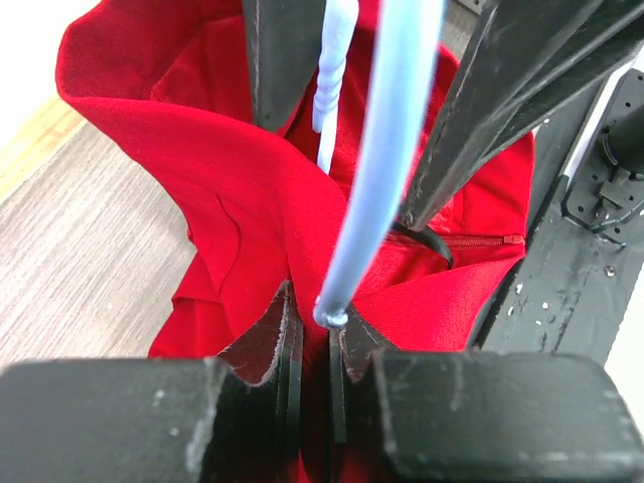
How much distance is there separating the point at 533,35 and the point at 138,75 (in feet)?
0.50

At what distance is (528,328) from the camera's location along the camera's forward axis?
14.08 inches

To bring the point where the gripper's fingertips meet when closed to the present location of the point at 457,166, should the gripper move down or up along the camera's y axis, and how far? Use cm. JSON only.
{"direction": "up", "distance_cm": 3.8}

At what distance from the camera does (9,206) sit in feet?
1.13

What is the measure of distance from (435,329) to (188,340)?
0.663 feet

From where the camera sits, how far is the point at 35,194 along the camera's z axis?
0.35 metres

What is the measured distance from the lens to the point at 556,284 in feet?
1.21

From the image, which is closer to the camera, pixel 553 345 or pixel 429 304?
pixel 429 304

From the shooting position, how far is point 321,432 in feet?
0.33

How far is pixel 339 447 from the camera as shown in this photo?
0.06 meters

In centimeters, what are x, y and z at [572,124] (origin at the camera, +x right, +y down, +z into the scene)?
(27.4, -13.1, 42.9)

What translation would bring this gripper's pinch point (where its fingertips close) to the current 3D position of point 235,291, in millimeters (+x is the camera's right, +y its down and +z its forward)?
(-41, 6, 54)

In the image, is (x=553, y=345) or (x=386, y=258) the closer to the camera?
(x=386, y=258)

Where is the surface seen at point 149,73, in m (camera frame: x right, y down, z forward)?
(-0.076, -0.074, 0.171)

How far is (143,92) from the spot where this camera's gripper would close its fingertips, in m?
0.11

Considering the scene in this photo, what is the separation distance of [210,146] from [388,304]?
0.292ft

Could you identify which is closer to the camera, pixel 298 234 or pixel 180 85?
pixel 298 234

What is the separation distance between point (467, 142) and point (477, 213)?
0.612ft

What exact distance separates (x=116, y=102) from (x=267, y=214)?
61 millimetres

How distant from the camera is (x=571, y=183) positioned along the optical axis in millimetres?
397

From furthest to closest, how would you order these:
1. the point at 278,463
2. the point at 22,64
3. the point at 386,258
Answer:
1. the point at 22,64
2. the point at 386,258
3. the point at 278,463

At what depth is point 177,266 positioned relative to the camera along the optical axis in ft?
1.13

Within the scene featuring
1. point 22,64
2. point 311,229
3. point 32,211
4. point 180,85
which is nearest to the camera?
point 311,229

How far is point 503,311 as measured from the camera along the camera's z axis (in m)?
0.36

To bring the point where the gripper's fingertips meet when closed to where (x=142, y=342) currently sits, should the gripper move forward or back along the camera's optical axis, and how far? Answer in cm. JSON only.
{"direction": "forward", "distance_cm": 17.8}

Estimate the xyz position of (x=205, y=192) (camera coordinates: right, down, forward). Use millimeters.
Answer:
(-47, -20, 158)
